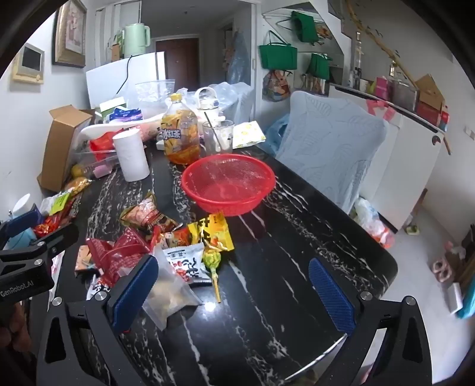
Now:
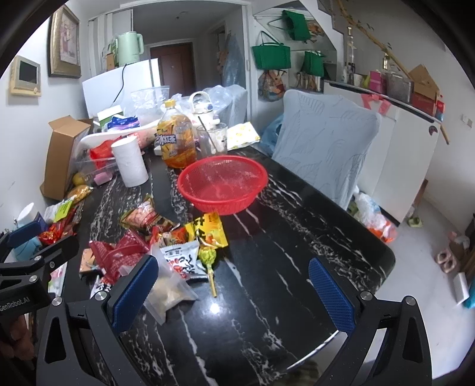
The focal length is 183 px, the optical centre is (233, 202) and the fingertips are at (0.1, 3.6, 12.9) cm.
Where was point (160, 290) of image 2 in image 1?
[162, 295]
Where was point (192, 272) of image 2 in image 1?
[195, 276]
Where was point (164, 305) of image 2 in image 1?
[166, 311]
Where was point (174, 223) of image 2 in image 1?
[176, 222]
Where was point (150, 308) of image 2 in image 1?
[151, 313]
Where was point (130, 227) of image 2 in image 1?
[130, 225]
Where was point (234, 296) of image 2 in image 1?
[239, 302]
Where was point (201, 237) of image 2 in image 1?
[205, 239]
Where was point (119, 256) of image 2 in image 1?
[118, 257]
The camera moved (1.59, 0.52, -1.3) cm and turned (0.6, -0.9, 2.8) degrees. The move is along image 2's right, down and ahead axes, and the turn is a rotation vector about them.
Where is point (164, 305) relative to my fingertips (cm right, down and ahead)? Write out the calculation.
Match in image 1: (166, 311)
Lens distortion: too large to triangulate
Estimated depth ≈ 19.3 cm
Right of the camera ≈ -8.7 cm
Down from the camera ≈ 13.0 cm
Offset = (right, down, depth) - fingertips = (-8.7, 13.0, 19.3) - (0.1, 3.6, 12.9) = (-8.8, 9.4, 6.4) cm
Would the fingertips close on that exact spot? no
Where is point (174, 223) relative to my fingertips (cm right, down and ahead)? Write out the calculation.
Match in image 1: (176, 222)
Lens distortion: small
With the camera's turn undone = (176, 222) rotated by (-0.6, 0.9, -2.8) degrees = (180, 227)
Shift in x = 180 - 174 = 6 px, too small to triangulate
Estimated depth ≈ 31.7 cm
Right of the camera ≈ -10.7 cm
Down from the camera ≈ 3.7 cm
Offset = (right, down, depth) - fingertips = (-10.7, 3.7, 31.7) - (0.1, 3.6, 12.9) = (-10.8, 0.1, 18.8) cm
Would the fingertips close on that exact spot? no
